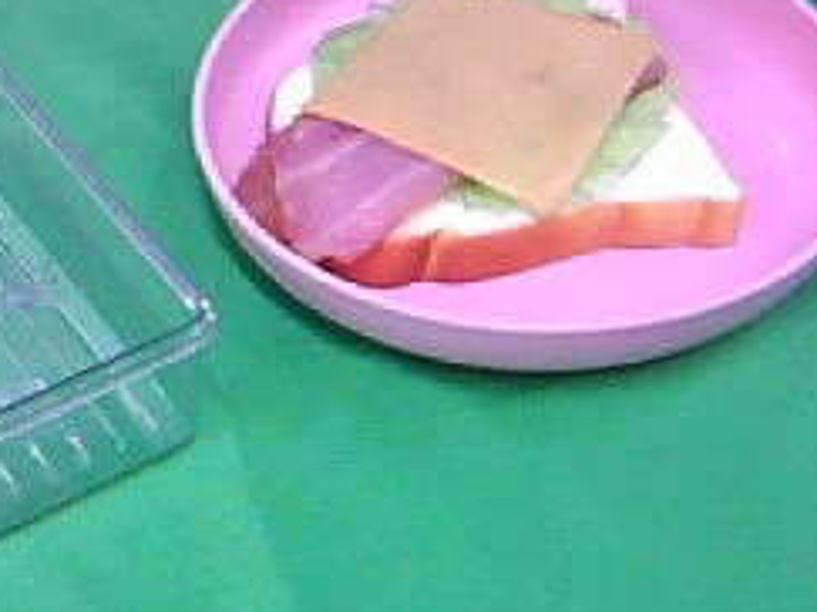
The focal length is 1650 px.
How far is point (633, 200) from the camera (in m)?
0.499
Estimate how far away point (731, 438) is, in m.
0.468
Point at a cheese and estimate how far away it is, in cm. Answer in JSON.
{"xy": [492, 85], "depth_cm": 52.4}
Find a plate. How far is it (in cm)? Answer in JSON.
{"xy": [774, 85], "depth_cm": 54.6}
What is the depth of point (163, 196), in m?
0.541
